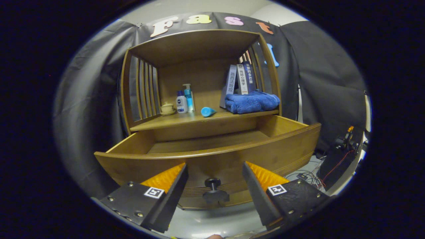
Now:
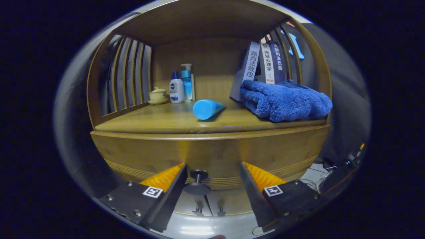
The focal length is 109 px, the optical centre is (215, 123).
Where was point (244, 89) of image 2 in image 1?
[226, 100]
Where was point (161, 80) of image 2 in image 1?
[167, 97]
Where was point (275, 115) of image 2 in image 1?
[239, 110]
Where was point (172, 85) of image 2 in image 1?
[179, 100]
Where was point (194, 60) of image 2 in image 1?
[191, 80]
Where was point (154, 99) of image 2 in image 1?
[165, 111]
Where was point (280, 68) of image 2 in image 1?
[251, 82]
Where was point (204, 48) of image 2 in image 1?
[197, 70]
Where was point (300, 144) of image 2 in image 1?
moved
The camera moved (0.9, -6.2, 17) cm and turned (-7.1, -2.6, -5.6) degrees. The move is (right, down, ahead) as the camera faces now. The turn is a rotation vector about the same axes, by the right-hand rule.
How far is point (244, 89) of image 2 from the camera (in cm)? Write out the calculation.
In image 1: (226, 100)
Lens distortion: too large to triangulate
Depth ≈ 24.2 cm
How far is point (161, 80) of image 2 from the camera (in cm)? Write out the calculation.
In image 1: (167, 97)
Lens distortion: too large to triangulate
Depth ≈ 43.0 cm
